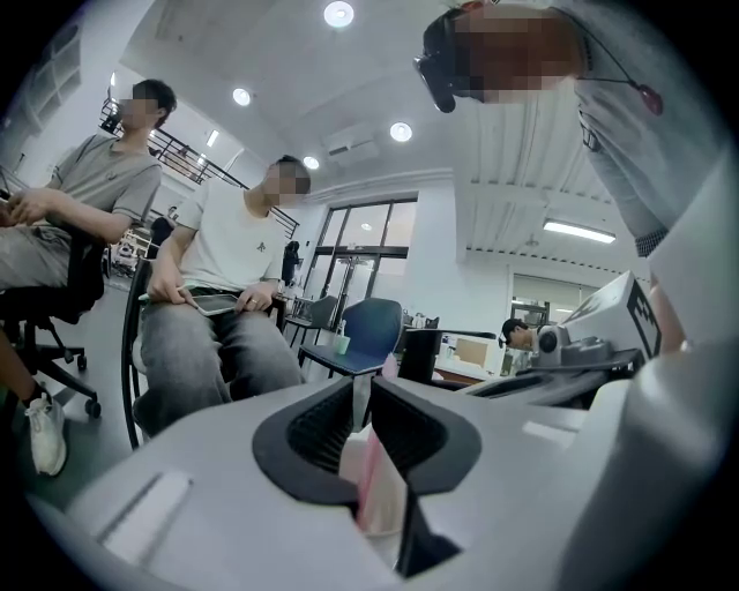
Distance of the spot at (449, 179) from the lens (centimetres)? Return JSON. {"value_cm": 397.2}
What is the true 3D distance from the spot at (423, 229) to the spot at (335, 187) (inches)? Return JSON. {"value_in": 131.8}
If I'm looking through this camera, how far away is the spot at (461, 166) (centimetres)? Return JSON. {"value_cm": 144.3}
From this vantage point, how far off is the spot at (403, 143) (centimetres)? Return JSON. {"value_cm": 366.1}
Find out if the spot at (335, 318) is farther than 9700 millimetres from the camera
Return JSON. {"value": false}
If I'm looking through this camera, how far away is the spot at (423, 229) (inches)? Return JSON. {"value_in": 161.9}
